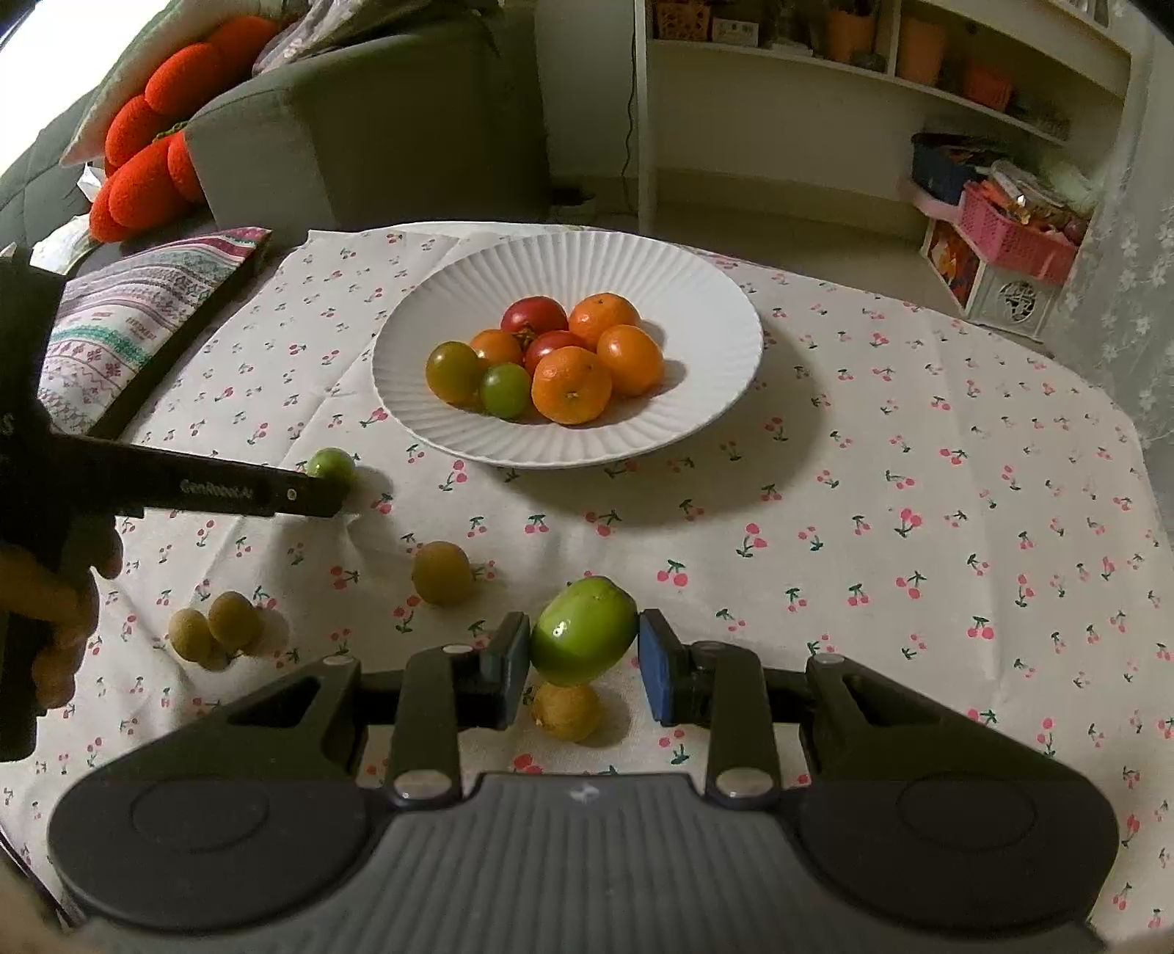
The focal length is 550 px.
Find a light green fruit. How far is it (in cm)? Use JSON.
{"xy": [585, 630], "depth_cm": 13.1}
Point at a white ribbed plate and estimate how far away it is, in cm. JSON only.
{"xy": [706, 329], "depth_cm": 28.9}
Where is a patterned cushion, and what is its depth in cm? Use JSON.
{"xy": [132, 316], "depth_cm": 34.2}
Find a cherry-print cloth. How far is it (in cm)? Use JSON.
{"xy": [919, 498], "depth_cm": 24.8}
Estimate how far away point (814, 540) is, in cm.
24.0
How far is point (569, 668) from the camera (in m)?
0.132
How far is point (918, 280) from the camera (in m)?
0.992
